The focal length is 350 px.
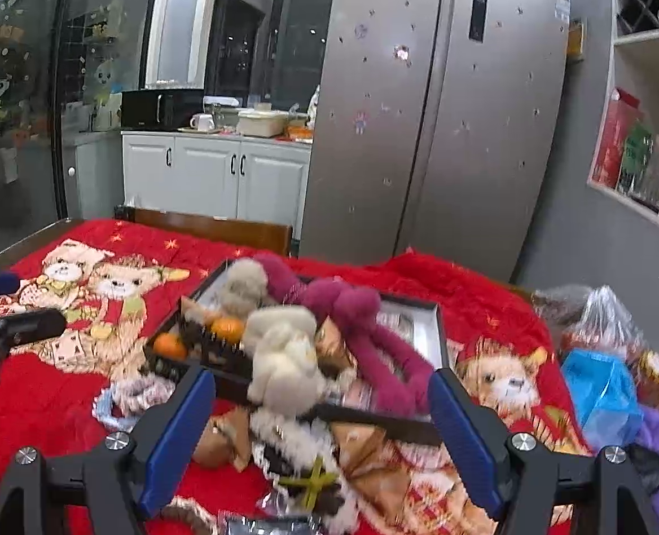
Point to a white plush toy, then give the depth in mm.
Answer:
[284, 354], 263 mm

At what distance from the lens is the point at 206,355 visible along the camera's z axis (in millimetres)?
318

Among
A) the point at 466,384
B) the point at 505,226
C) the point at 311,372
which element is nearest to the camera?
the point at 311,372

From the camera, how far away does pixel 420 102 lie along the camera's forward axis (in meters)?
1.12

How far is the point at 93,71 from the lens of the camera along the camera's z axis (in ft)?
4.89

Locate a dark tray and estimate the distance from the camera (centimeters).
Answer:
(383, 419), 28.7 centimeters

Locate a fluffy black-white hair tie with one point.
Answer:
(298, 456)

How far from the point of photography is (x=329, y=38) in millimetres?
1071

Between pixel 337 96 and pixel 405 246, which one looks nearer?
pixel 337 96

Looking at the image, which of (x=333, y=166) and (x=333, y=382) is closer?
(x=333, y=382)

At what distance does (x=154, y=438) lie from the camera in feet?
0.23

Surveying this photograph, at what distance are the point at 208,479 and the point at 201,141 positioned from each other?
6.137 feet

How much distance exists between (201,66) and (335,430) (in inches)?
95.37

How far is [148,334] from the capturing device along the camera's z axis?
372 millimetres

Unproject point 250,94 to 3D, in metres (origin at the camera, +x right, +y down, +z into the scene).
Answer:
(-0.512, -1.144, 2.049)

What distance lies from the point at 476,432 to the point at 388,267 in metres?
0.54

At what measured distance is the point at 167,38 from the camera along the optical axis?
6.057ft

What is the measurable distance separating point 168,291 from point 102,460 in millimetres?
445

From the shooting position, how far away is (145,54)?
1.85 meters

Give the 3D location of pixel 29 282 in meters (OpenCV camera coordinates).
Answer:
(-0.486, 0.021, 0.405)
